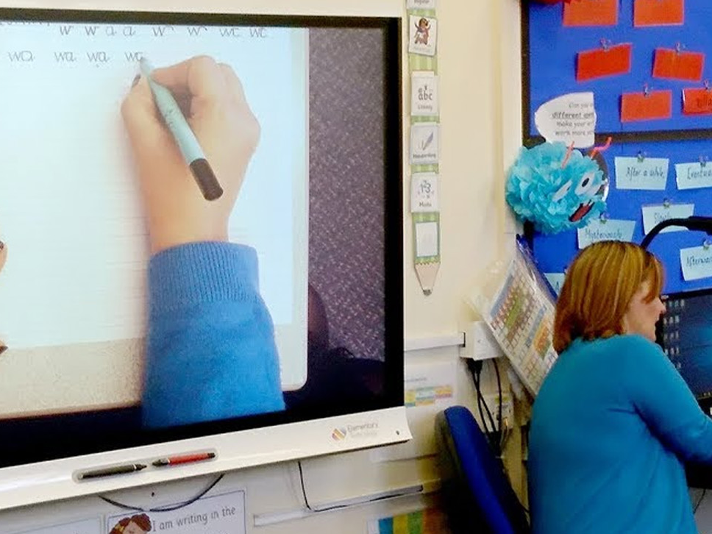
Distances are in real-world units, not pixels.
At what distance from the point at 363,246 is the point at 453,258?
0.31m

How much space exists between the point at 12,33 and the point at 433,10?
1.03m

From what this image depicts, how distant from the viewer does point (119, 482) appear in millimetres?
2812

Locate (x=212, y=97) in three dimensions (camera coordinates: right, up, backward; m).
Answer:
(-0.27, 0.32, -2.92)

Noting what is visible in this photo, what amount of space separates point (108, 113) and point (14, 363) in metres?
0.48

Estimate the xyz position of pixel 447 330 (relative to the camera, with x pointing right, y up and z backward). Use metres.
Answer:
(0.20, -0.14, -3.40)

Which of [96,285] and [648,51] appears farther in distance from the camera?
[648,51]

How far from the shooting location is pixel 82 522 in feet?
9.50

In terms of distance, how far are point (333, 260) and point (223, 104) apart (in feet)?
1.32

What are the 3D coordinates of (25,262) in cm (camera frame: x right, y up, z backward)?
(-58, 1, -270)

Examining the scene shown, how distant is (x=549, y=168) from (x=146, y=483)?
1.16 metres

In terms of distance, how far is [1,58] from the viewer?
8.67ft

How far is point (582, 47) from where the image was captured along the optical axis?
11.8 feet

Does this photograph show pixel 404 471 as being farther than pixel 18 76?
Yes

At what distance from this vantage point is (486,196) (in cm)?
344

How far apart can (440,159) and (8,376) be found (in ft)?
3.65

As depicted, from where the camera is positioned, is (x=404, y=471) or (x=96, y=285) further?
(x=404, y=471)

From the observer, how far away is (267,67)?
9.83 ft

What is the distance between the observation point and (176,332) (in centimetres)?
289

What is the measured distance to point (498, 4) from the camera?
135 inches

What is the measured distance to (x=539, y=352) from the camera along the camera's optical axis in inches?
136
